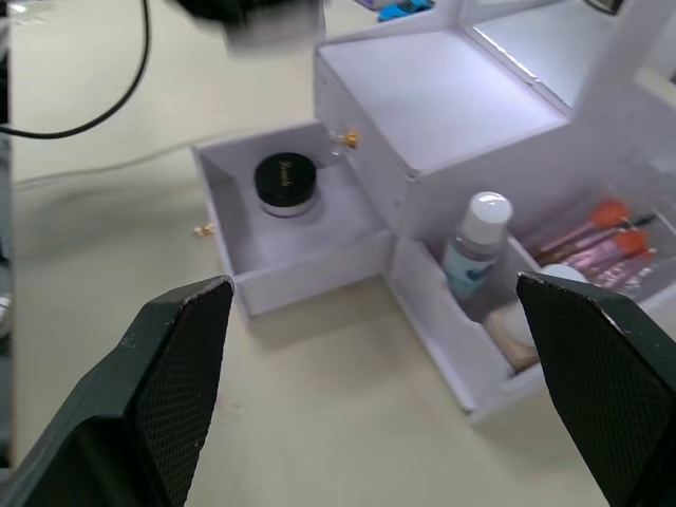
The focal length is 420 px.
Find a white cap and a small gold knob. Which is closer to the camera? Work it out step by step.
White cap: pixel (489, 210), depth ≈ 22.8 cm
Small gold knob: pixel (351, 139), depth ≈ 29.5 cm
Depths: 22.8 < 29.5
Closer: white cap
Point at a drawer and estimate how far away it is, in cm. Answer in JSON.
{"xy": [268, 275], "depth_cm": 26.7}
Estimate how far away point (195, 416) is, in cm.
7.6
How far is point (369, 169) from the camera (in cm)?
28.8
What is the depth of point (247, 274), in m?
0.261
